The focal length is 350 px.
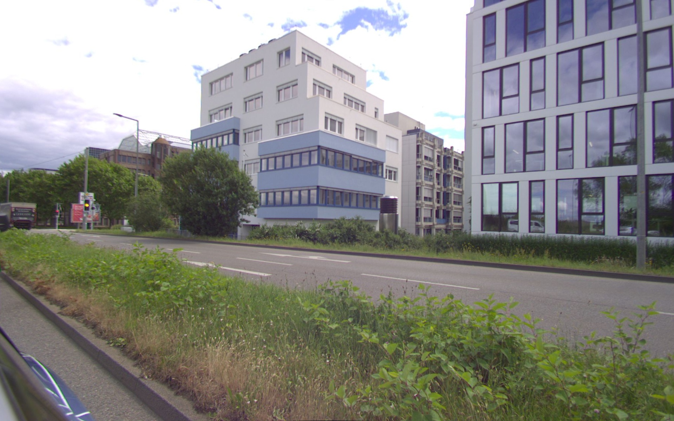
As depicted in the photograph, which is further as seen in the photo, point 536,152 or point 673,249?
point 536,152

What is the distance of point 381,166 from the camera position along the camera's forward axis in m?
41.0

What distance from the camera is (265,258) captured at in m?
12.9

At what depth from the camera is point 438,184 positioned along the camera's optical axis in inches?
2738

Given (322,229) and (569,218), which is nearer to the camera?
(569,218)

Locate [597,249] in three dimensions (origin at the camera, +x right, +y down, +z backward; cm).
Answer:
(1317, 193, -1735)

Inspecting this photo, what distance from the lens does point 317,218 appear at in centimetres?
3205

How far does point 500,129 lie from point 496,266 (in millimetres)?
14187

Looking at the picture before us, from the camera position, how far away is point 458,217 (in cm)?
7482

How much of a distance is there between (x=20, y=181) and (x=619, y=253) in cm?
9973

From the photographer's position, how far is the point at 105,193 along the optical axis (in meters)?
66.7

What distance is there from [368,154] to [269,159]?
35.5 ft

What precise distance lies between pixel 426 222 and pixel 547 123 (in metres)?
41.7

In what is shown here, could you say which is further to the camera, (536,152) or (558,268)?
(536,152)

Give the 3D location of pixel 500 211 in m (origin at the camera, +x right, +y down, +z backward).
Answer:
(10.36, 0.11, -21.52)

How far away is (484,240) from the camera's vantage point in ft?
68.5

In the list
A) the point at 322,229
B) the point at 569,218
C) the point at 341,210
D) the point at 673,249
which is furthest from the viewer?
the point at 341,210

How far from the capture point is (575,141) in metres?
19.0

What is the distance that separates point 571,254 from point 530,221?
9.60 feet

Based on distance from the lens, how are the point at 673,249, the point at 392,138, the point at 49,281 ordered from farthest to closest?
1. the point at 392,138
2. the point at 673,249
3. the point at 49,281

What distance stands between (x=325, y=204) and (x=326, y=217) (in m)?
1.30

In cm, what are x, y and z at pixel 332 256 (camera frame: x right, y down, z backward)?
(4, 174, -1320)

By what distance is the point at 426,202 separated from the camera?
200ft
